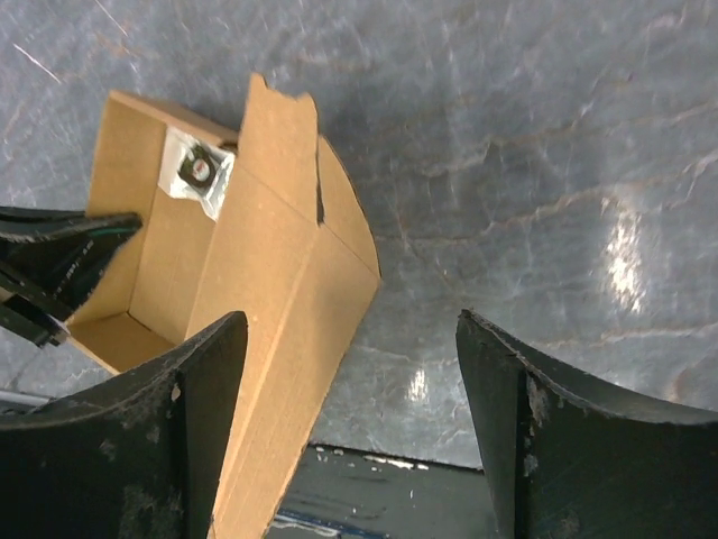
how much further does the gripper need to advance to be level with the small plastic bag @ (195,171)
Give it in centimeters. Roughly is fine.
approximately 16 cm
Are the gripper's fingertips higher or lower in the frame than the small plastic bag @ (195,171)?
lower
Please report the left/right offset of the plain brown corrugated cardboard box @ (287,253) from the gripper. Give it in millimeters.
left: 28 mm
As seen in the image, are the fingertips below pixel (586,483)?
no
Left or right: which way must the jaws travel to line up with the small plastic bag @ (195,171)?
left
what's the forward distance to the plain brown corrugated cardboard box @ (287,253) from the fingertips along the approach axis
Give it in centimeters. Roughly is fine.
approximately 5 cm
